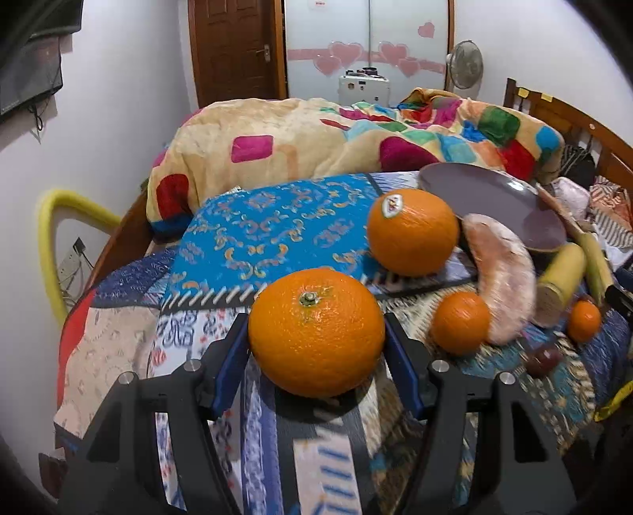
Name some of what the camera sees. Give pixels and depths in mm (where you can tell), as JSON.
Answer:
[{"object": "yellow hoop", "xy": [45, 245]}, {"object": "large orange", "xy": [317, 331], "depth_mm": 87}, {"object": "sticker", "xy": [393, 206], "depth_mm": 146}]

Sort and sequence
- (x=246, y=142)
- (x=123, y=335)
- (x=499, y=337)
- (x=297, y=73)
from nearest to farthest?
(x=499, y=337), (x=123, y=335), (x=246, y=142), (x=297, y=73)

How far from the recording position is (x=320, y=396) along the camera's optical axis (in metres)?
0.089

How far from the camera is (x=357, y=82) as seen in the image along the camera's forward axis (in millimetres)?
1356

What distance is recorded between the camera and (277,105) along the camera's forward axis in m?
0.751

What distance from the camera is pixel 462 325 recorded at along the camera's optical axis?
0.105 meters

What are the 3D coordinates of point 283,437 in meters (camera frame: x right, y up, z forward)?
(-0.016, -0.086, 0.091)

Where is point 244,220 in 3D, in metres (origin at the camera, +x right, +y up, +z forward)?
(-0.071, 0.035, 0.230)

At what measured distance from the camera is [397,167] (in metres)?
0.435

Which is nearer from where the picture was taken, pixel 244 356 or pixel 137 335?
pixel 244 356

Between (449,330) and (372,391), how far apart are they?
0.050 meters

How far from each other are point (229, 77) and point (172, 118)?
0.745 meters

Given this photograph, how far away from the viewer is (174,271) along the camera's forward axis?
0.186m

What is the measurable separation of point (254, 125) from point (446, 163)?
454 millimetres

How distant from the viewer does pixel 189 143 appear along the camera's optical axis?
499 mm

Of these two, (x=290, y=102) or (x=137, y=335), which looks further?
(x=290, y=102)

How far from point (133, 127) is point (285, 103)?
1156mm

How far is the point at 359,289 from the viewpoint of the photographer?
0.106m
